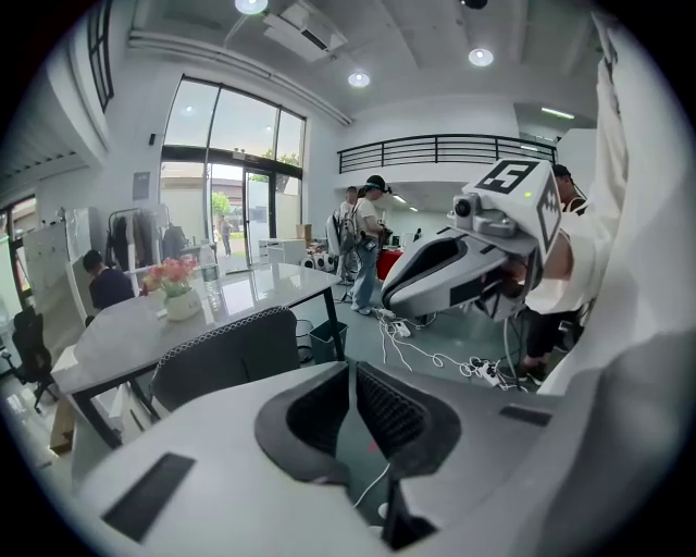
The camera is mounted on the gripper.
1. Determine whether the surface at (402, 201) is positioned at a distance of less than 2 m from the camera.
no
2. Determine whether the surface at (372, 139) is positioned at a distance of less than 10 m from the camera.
yes
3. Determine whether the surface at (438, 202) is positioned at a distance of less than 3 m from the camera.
no
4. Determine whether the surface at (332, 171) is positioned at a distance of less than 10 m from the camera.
yes
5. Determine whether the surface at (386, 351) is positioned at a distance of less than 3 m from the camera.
yes
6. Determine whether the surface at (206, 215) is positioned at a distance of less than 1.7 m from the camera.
no
